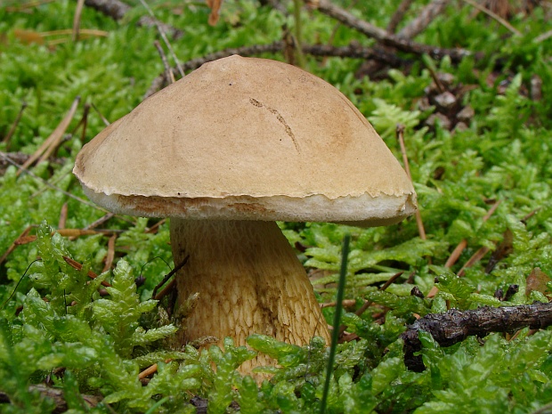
Quick one: the mushroom seen at <245, 186> or the mushroom stem, which is farther out from the camera?
Answer:
The mushroom stem is further.
For my lab report, what is the width of the mushroom stem, in m?
Answer:
Maybe 0.045m.
How far should the jaws open to grab the mushroom seen at <245, 186>, in m?
Answer:
I'd put it at 0.087m.
